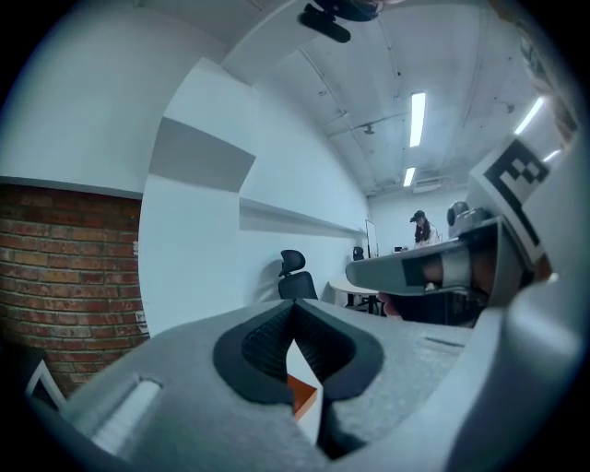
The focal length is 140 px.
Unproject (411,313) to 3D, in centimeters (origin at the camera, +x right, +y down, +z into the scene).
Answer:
(11.1, 7.6, 9.9)

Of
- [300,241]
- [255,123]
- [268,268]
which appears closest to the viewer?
[255,123]

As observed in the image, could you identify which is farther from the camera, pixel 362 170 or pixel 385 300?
pixel 362 170

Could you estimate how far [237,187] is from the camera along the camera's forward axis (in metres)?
0.64

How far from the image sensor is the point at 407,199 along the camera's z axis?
13.445 ft

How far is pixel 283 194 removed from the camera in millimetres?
995

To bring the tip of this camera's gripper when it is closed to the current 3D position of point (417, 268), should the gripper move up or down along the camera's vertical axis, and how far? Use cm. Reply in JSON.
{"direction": "up", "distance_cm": 2.8}

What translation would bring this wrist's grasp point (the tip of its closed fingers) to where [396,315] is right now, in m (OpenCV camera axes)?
(0.095, 0.030, 0.001)

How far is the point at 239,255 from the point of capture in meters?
0.83

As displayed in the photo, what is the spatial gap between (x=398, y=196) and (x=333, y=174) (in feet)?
12.89

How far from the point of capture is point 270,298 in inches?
38.99

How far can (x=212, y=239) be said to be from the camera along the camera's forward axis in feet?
1.77

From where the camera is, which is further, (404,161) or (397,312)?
(404,161)

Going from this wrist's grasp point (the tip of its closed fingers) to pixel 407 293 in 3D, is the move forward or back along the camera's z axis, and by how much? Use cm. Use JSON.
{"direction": "back", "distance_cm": 2.4}

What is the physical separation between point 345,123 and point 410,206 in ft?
13.22

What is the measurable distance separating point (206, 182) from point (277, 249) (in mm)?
719

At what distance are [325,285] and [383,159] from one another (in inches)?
133.90

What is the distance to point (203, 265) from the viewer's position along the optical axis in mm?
495

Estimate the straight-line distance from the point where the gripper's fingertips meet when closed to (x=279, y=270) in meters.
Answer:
1.04

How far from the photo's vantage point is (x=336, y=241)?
7.128 feet

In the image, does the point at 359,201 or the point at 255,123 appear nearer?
the point at 255,123

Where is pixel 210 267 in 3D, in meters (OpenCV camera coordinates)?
(-0.352, 0.140, 0.518)

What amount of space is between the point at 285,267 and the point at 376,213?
4931mm

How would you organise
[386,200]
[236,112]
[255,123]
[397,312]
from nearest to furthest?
[397,312] → [236,112] → [255,123] → [386,200]

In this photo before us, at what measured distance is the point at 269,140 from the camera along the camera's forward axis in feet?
3.06

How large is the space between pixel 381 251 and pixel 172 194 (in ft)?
17.51

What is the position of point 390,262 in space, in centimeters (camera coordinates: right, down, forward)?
(7.6, 2.3, 9.8)
